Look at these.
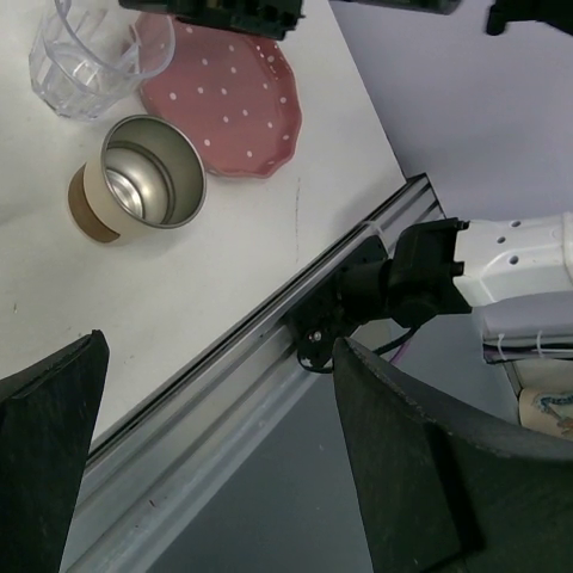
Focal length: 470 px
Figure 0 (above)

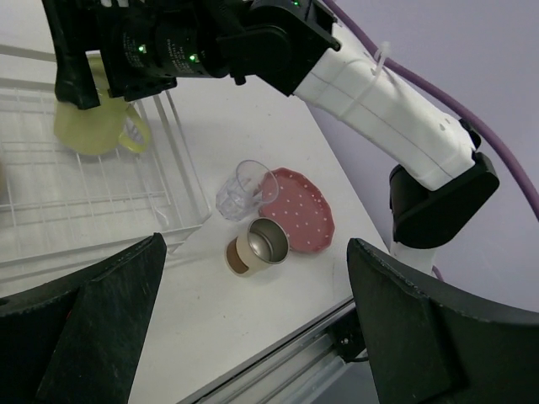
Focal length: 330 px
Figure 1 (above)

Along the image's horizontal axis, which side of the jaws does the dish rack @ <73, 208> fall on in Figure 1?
Left.
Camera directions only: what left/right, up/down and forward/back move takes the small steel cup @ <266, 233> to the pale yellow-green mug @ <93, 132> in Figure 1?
Left 216 mm, up 139 mm, back 142 mm.
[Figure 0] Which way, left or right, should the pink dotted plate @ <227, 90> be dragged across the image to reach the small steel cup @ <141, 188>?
Left.
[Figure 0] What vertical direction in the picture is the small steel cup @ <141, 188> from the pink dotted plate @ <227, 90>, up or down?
Down.
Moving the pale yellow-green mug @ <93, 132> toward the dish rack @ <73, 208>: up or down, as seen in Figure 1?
Down.
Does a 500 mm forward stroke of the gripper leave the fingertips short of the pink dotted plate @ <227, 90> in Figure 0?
No.
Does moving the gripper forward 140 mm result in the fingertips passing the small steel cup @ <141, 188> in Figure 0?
No.
